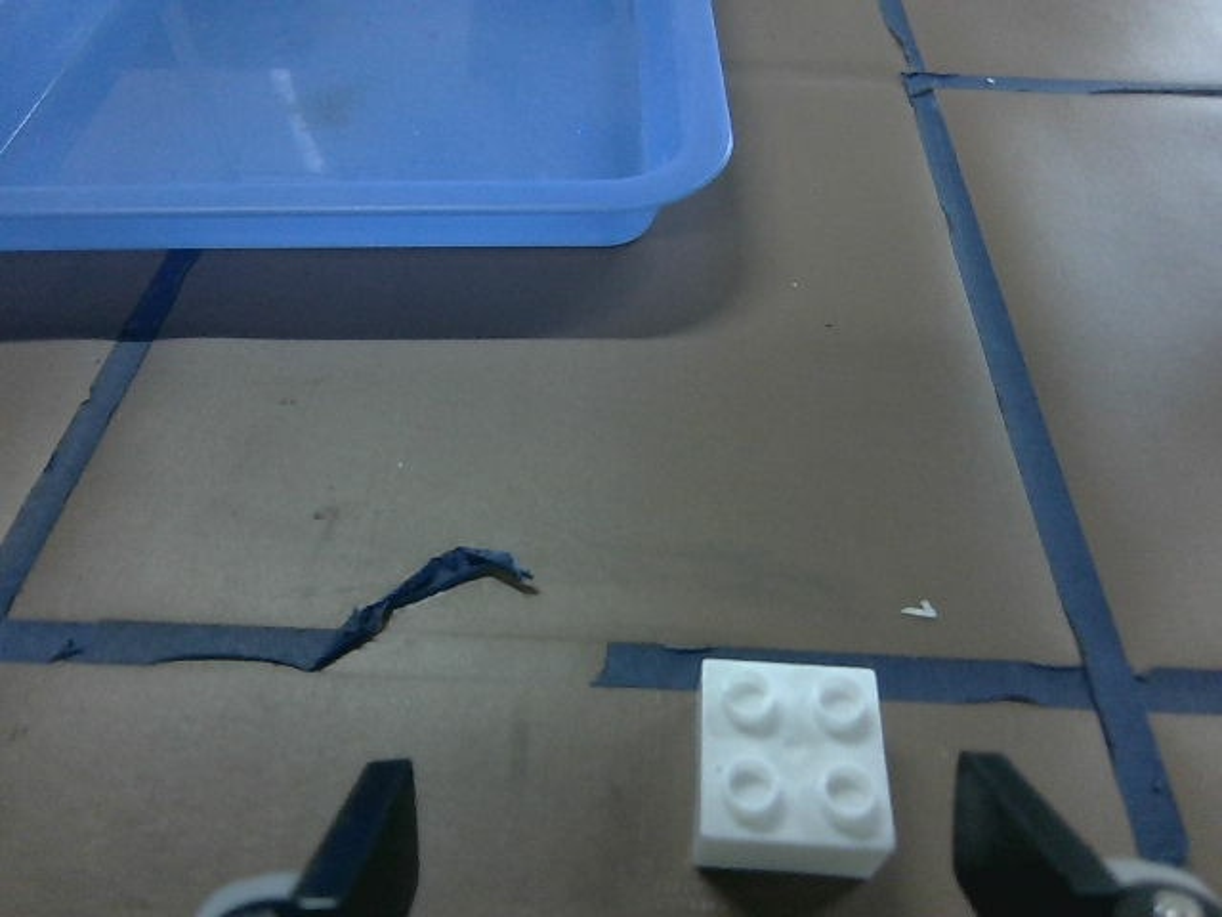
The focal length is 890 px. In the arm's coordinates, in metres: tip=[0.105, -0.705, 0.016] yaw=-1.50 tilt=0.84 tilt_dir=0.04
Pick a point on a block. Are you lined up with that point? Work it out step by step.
Block: pixel (795, 797)
Spot straight below the gripper: (676, 801)
Error right in the image: about 0.019 m
Error up in the image: about -0.006 m
Image right, in the arm's axes = (cos(yaw), sin(yaw)) = (cos(-1.50), sin(-1.50)) = (0.071, -0.997)
Image up, in the arm's axes = (-sin(yaw), cos(yaw)) = (0.997, 0.071)
Move = error right * image right + error up * image up = 0.019 * (0.071, -0.997) + (-0.006) * (0.997, 0.071) = (-0.005, -0.019) m
Target = tip + move = (0.105, -0.705) + (-0.005, -0.019) = (0.100, -0.724) m
Length of the move = sqrt((-0.005)^2 + (-0.019)^2) = 0.01965 m
Lined up (within 0.02 m)? 0.01965 < 0.02, so yes
